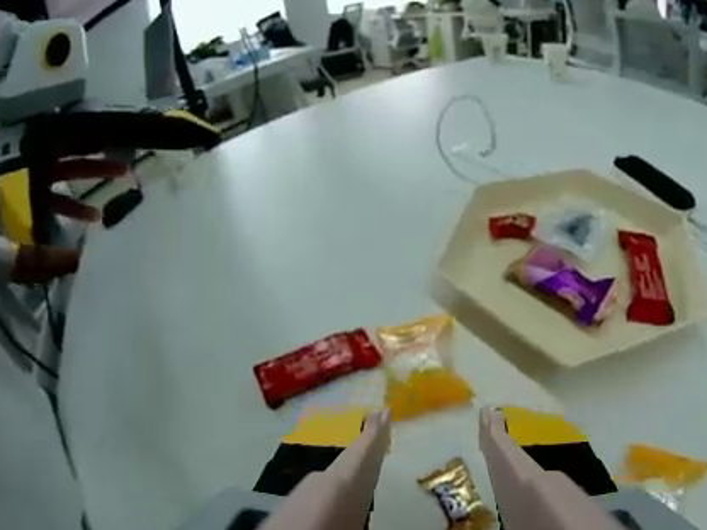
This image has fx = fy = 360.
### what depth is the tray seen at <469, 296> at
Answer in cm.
Around 21.6 cm.

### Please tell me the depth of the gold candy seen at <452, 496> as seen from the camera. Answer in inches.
Around 6.1 in.

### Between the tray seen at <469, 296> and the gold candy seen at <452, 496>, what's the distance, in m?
Around 0.122 m.

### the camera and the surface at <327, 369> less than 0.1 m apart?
Nope.

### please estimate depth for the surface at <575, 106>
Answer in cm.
Around 49.9 cm.

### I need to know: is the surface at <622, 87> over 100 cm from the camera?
Nope.

